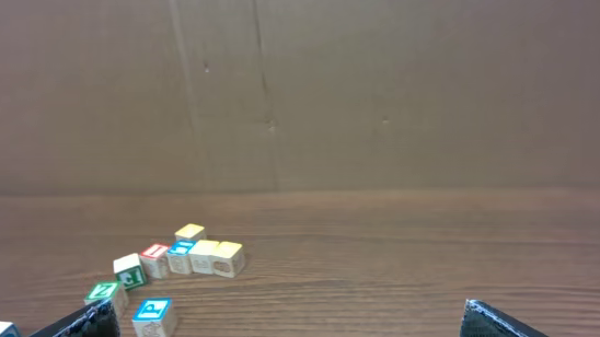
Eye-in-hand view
L/R offset to the pale yellow block at (x=192, y=233) from the tips? I need it in centimeters.
left: 13.2 cm

